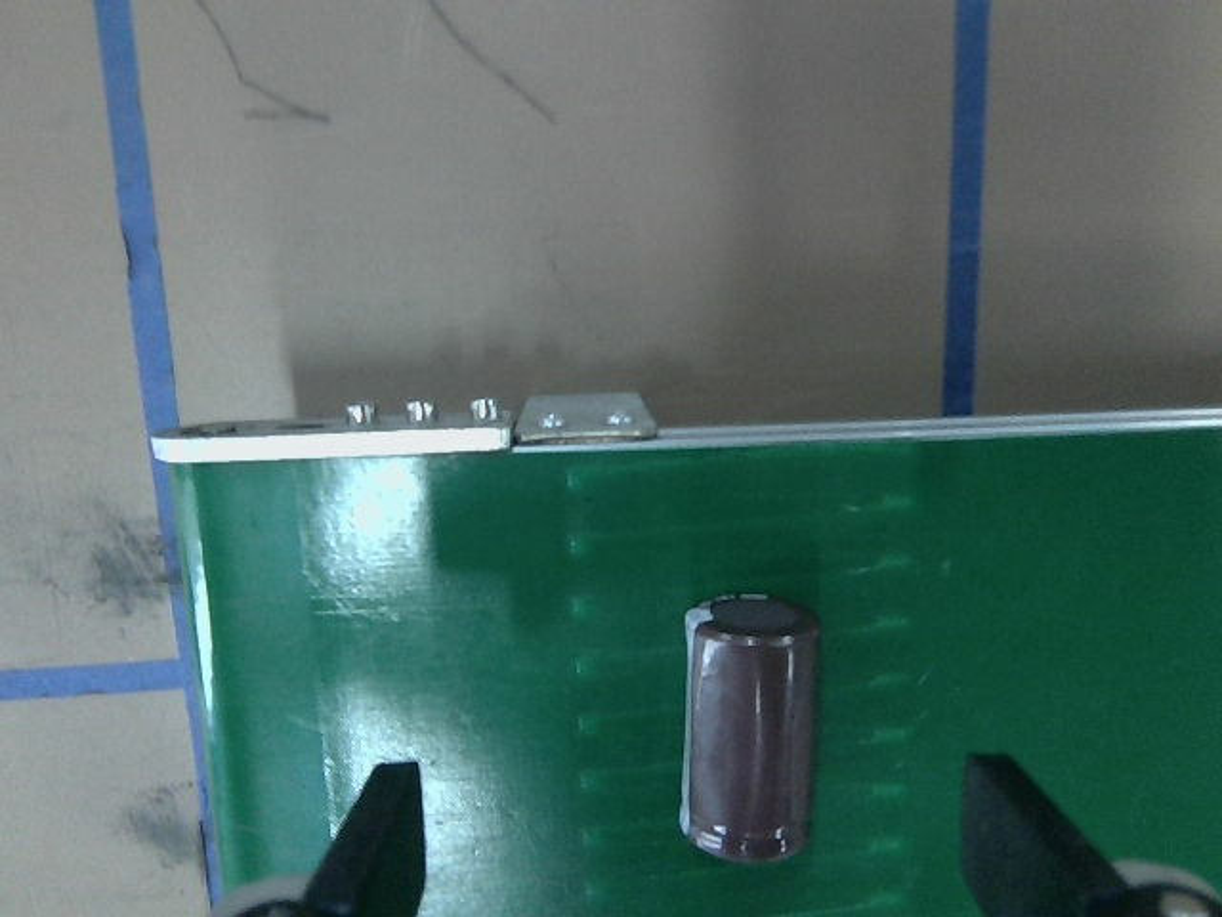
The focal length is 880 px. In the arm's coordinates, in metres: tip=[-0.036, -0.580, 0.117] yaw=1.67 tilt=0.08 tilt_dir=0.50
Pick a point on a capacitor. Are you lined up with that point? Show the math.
Capacitor: pixel (753, 644)
Where the gripper would land: (661, 665)
Error right in the picture ≈ 0.019 m
Error up in the picture ≈ 0.010 m
Picture right, in the arm's axes = (cos(yaw), sin(yaw)) = (cos(1.67), sin(1.67)) = (-0.099, 0.995)
Picture up, in the arm's axes = (-sin(yaw), cos(yaw)) = (-0.995, -0.099)
Move = error right × picture right + error up × picture up = 0.019 × (-0.099, 0.995) + 0.010 × (-0.995, -0.099) = (-0.012, 0.018) m
Goal = tip + move = (-0.036, -0.580) + (-0.012, 0.018) = (-0.048, -0.562) m
Distance to move = √((-0.012)² + 0.018²) = 0.022 m
Lined up (within 0.02 m)? 0.022 ≥ 0.02, so no
